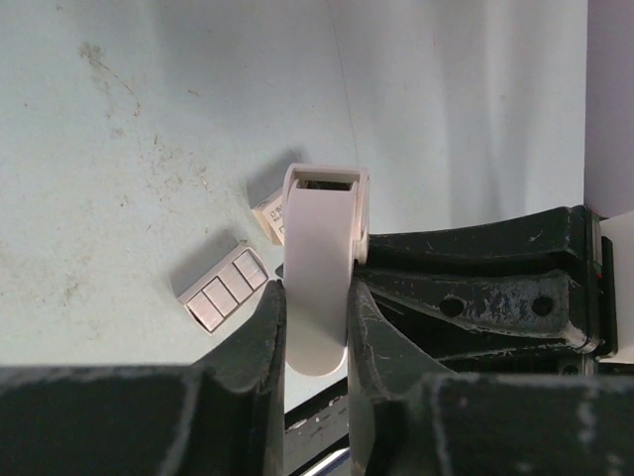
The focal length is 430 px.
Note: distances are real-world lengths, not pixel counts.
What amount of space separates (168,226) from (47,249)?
2.53 inches

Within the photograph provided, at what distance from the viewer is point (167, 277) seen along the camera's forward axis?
26.5cm

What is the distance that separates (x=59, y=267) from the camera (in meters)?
0.229

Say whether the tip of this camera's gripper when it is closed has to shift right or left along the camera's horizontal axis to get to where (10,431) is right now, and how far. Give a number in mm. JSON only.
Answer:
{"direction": "left", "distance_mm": 24}

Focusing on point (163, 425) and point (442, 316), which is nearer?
point (163, 425)

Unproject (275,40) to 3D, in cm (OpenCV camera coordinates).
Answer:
(-2.7, -13.3, 28.6)

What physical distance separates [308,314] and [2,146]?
179 mm

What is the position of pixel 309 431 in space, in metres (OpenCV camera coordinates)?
(-0.006, 0.160, 0.351)

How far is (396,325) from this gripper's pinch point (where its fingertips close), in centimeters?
5.4

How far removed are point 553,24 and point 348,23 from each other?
328 mm

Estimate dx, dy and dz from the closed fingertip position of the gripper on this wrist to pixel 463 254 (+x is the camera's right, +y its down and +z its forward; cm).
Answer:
(5.9, -1.1, 2.4)

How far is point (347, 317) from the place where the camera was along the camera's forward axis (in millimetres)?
137

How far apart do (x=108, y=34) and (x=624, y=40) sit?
664mm

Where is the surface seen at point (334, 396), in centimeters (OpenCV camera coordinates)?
(1.5, 13.5, 36.4)

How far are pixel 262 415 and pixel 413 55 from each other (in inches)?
13.95

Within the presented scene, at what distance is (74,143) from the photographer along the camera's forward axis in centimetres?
22.6

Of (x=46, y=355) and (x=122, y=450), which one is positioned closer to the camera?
(x=122, y=450)

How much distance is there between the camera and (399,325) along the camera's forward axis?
7.31 inches

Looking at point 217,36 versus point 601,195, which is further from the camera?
point 601,195

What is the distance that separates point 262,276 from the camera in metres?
0.291

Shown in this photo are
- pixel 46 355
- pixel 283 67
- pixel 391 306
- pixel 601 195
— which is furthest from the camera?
pixel 601 195

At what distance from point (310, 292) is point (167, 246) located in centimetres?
15.4

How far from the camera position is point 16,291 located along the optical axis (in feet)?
0.719

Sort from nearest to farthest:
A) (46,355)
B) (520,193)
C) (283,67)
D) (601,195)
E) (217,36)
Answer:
(46,355) < (217,36) < (283,67) < (520,193) < (601,195)

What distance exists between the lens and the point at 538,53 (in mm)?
486

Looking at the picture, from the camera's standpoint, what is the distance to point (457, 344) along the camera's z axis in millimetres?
175

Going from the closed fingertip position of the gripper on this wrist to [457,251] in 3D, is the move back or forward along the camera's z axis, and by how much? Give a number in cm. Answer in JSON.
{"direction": "forward", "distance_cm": 2.6}
